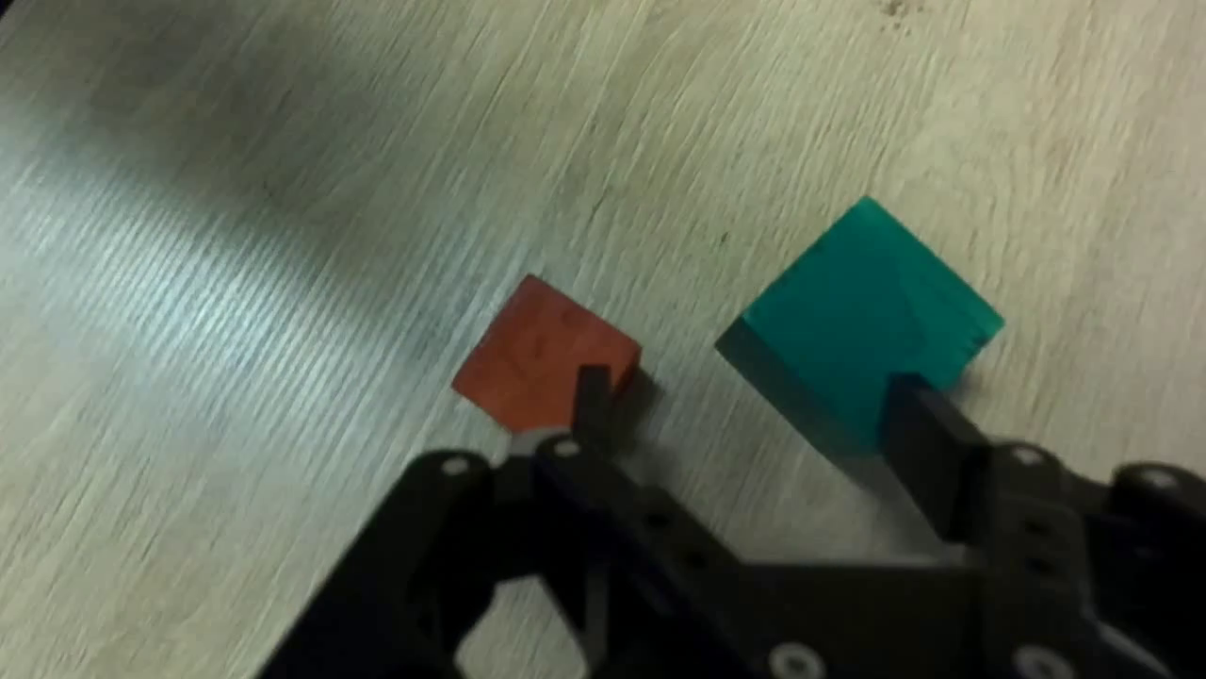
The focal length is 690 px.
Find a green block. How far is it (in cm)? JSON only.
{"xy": [862, 321], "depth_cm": 17.9}
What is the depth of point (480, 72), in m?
0.249
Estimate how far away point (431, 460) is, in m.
0.120
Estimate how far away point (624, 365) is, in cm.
18.8
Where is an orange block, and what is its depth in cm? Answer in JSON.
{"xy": [529, 348], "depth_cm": 18.9}
